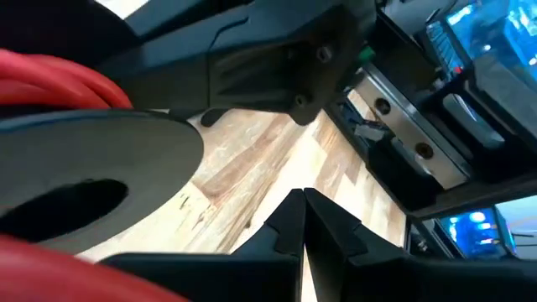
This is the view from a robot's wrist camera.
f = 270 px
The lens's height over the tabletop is 24 cm.
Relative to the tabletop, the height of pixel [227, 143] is 0 cm.
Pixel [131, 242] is 0 cm above the tabletop.
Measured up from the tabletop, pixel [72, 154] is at 18 cm.
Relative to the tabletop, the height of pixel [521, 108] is 24 cm.
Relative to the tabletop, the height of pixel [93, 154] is 18 cm.
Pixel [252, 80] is 18 cm above the tabletop.
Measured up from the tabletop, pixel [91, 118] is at 19 cm.
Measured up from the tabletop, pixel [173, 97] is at 17 cm.
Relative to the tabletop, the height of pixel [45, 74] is 18 cm.
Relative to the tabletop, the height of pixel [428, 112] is 22 cm.
